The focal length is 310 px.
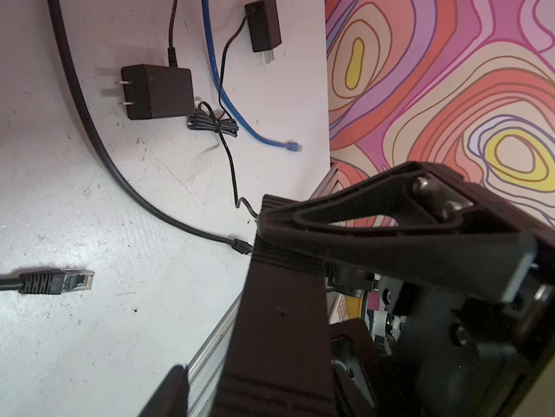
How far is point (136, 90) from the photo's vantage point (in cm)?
21.6

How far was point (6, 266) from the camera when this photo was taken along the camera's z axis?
0.16m

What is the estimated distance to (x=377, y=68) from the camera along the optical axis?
66.6 cm

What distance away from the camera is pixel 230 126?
0.34 meters

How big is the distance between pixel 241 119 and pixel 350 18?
432 mm

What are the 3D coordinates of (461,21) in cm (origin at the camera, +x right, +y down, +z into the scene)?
(32.7, -31.4, 58.0)

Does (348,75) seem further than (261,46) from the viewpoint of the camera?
Yes

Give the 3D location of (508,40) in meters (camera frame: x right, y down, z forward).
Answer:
(0.398, -0.271, 0.565)

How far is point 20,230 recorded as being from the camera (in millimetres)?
169

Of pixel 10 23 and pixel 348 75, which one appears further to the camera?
pixel 348 75

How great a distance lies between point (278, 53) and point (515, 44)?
0.43 m

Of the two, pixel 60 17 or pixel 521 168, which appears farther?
pixel 521 168

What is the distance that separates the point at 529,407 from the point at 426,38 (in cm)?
64.8

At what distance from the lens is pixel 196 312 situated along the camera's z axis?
1.067 ft

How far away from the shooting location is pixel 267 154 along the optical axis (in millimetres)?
440

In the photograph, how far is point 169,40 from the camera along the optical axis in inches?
9.60

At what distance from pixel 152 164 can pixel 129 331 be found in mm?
130

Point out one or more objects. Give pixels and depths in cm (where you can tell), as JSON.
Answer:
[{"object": "smaller adapter", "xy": [262, 24], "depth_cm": 36.2}, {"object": "power adapter", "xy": [158, 91], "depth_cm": 21.9}, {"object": "blue Ethernet plug", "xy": [293, 146], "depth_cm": 51.1}, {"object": "loose Ethernet plug", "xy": [56, 281], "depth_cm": 18.2}, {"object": "black cable boot", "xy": [240, 246]}]
